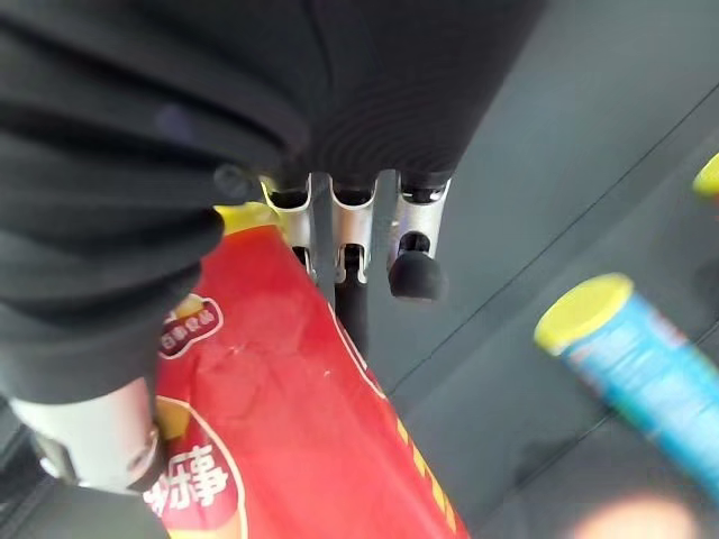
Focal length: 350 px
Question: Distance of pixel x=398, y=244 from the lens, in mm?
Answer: 135

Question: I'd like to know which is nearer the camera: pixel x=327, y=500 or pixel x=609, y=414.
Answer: pixel x=327, y=500

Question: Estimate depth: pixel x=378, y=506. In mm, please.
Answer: 102

